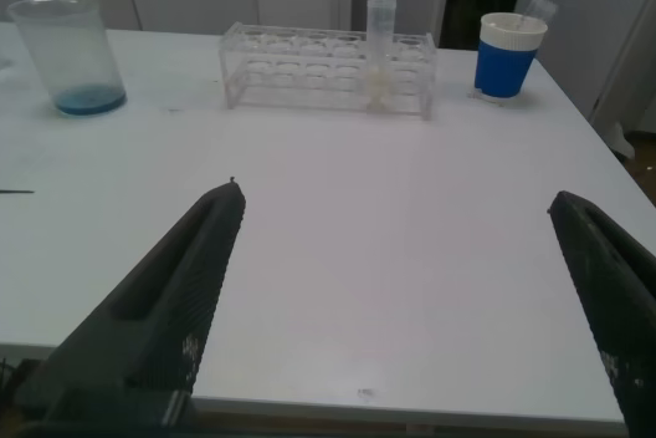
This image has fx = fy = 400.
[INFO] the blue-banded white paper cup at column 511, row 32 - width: 0.063 metres
